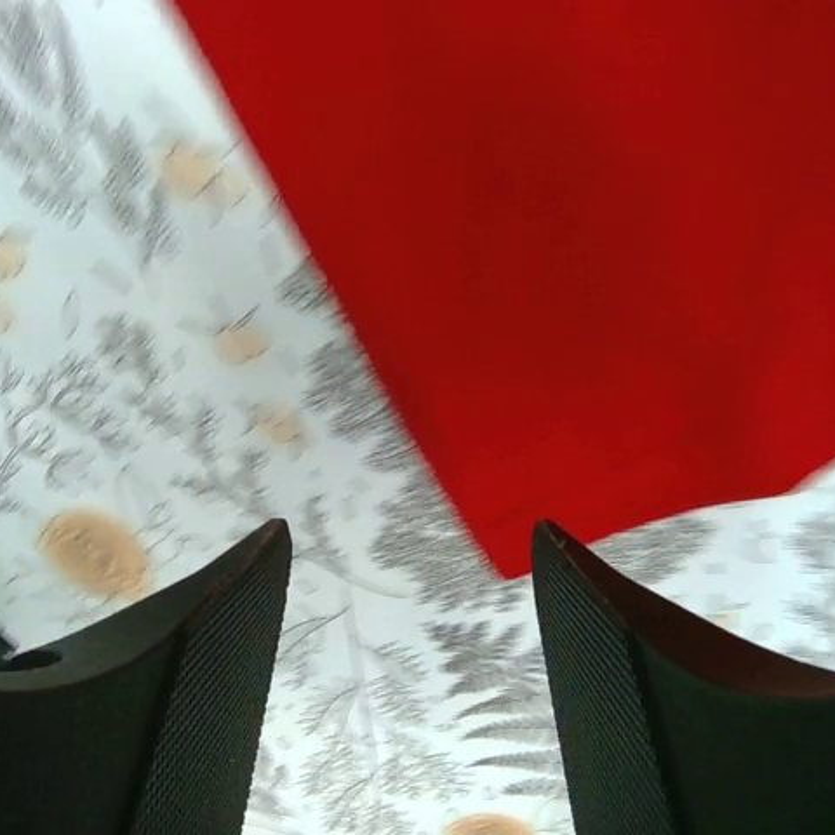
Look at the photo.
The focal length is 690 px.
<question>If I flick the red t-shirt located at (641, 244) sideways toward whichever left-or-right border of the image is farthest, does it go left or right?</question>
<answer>Left.</answer>
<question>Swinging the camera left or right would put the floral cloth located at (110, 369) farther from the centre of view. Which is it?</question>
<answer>Right.</answer>
